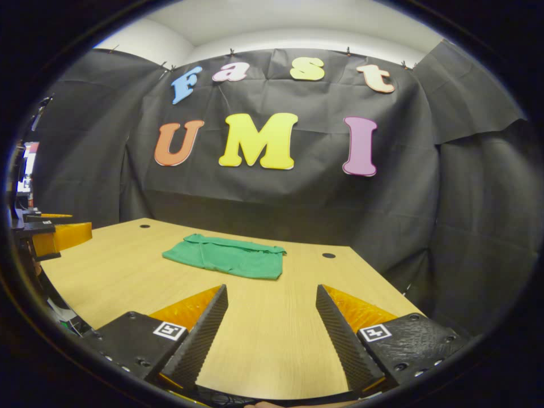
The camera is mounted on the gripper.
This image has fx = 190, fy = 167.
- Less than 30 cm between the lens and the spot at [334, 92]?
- No
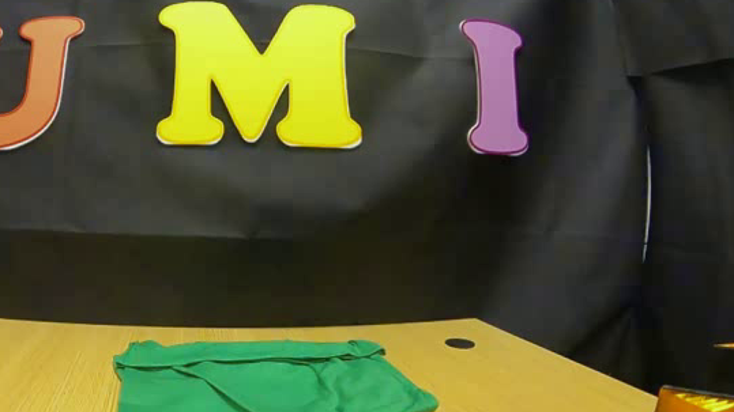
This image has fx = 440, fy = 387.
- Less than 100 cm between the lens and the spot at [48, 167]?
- Yes
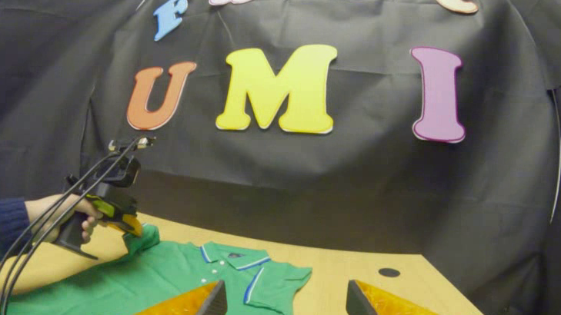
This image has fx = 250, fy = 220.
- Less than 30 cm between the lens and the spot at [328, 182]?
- No
